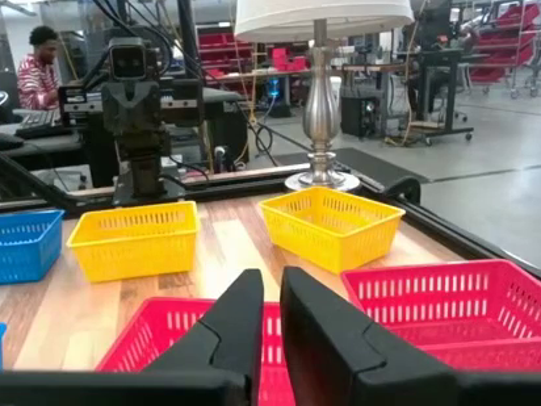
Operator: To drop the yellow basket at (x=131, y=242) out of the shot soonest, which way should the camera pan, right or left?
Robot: right
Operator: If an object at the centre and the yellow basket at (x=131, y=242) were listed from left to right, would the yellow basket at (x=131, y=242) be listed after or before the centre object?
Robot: before
